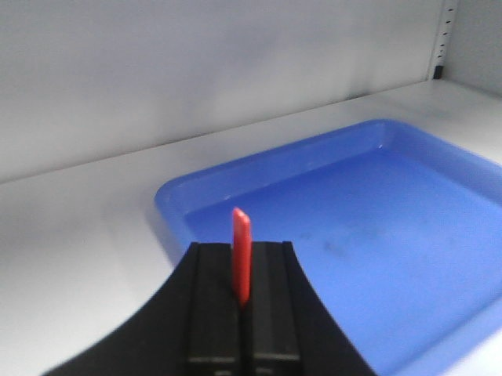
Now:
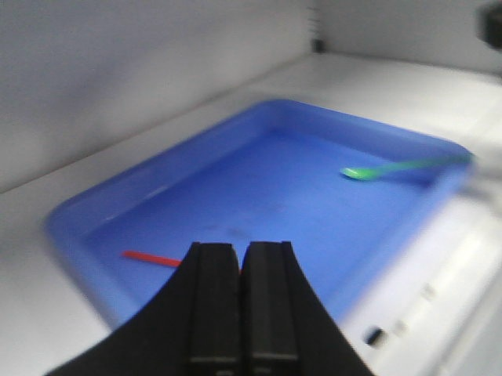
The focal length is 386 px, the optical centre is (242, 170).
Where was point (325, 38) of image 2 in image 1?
[448, 65]
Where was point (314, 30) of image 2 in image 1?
[441, 57]
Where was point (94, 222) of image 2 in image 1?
[197, 203]
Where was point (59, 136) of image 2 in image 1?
[174, 115]
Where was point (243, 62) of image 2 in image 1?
[358, 75]
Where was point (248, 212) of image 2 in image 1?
[348, 230]
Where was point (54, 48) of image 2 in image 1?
[190, 33]
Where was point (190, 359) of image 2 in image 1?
on the gripper
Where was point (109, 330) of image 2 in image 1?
hidden
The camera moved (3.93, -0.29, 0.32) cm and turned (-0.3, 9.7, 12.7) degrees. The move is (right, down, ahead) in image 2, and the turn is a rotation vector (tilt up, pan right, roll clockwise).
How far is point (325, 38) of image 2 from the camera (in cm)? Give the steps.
In image 1: (448, 65)
Lens distortion: small
With the camera's turn undone = (448, 65) rotated by (0.3, -9.7, -12.7) degrees = (345, 37)
Parallax in x = 345 − 325 = 20 px
Pixels from centre = 345 − 242 = 103 px
Depth = (focal length × move right − pixels from centre × move ahead) ÷ parallax = (386 × 3.93 − 103 × 0.32) ÷ 20 = (1516.98 − 32.96) ÷ 20 = 1484.02 ÷ 20 = 74.2 cm
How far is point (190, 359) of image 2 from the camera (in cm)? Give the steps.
In image 1: it moves with the camera, so can't triangulate
Estimated depth ≈ 6.8 cm
